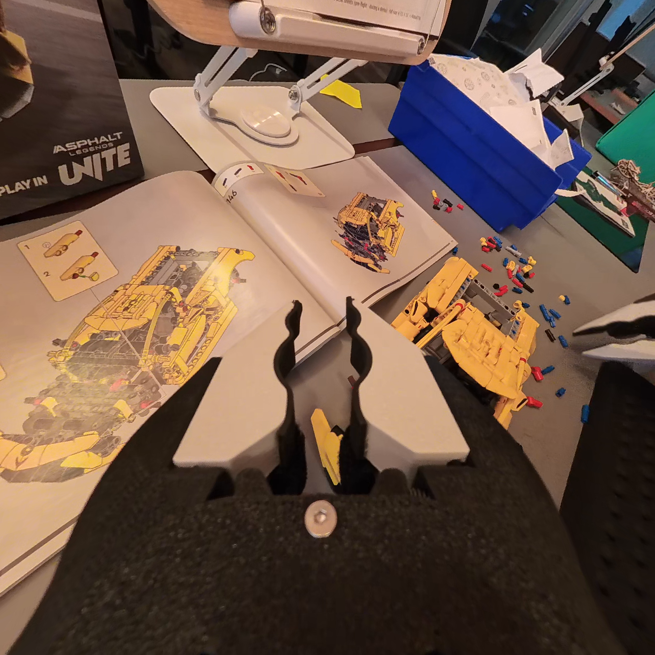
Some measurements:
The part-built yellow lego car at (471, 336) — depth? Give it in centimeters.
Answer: 20.8 cm
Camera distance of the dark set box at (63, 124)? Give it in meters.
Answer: 0.186 m
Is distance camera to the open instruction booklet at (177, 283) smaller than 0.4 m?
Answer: yes
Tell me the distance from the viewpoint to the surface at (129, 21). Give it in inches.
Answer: 56.4 in
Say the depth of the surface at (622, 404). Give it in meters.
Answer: 0.313 m
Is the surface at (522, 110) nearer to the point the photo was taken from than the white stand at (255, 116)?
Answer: no
